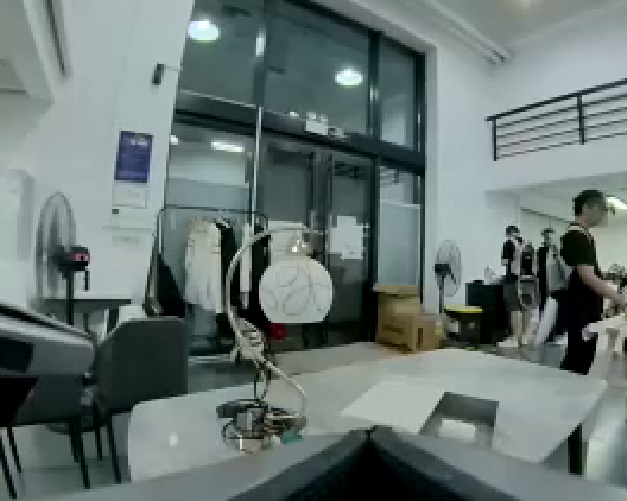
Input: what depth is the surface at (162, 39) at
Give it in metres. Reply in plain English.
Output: Roughly 3.04 metres.
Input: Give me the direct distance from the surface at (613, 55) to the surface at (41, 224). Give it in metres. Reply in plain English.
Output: Roughly 6.59 metres in a straight line.
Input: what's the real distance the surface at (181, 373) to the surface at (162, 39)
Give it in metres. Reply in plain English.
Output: Roughly 3.02 metres.
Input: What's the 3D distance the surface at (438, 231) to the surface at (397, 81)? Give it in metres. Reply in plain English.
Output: Approximately 2.24 metres.
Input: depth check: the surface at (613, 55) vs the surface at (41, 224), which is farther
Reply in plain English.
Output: The more distant is the surface at (613, 55).
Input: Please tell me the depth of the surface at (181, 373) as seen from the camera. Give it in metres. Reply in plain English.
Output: Depth: 1.55 metres.
